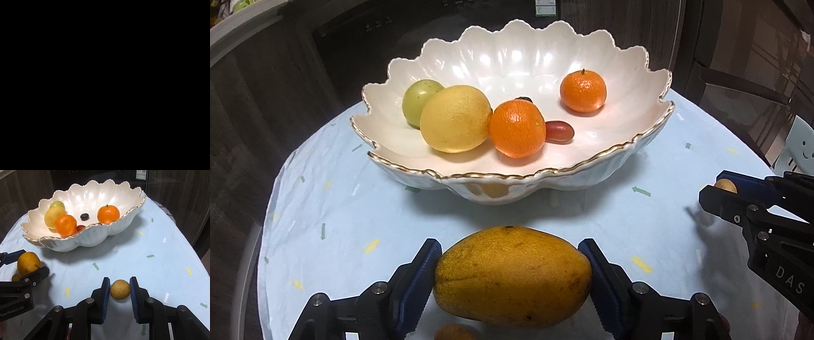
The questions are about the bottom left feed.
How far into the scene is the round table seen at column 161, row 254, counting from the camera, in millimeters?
165mm.
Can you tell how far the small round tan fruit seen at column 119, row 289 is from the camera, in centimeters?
Somewhere near 10.2cm.
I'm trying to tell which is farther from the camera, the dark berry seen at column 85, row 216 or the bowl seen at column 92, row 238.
The more distant is the dark berry.
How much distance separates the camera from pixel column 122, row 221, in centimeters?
About 14.6cm from the camera.
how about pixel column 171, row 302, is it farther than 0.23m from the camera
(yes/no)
No.
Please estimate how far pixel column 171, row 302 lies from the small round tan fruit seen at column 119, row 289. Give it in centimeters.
Roughly 7.9cm.
